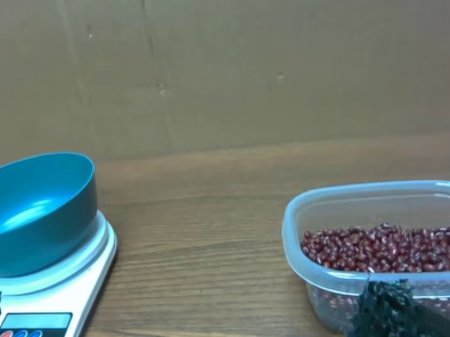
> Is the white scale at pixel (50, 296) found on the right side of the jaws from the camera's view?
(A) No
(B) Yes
(A)
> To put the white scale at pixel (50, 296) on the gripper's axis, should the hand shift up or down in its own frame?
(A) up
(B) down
(B)
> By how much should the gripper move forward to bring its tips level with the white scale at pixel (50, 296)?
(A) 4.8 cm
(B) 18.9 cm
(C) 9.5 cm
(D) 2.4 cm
(B)
